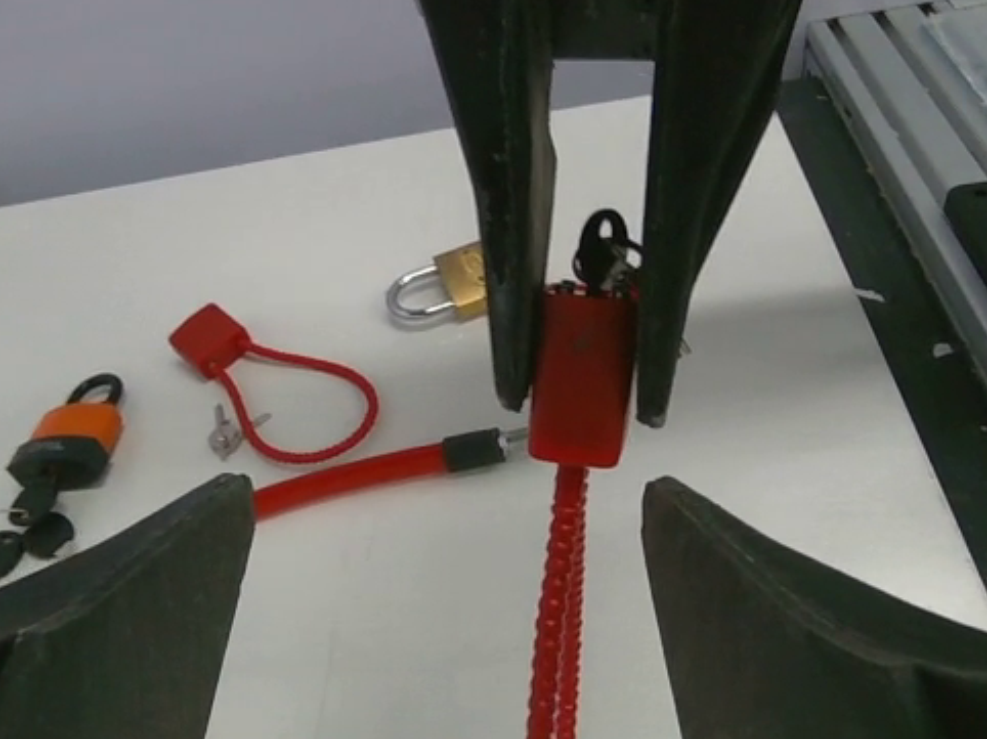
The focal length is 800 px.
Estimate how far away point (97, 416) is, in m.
0.407
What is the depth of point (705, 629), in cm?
11.2
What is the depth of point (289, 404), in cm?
40.7
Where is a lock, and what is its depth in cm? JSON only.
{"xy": [70, 447], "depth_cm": 38.8}
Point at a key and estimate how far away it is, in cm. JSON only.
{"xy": [46, 539], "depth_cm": 37.2}
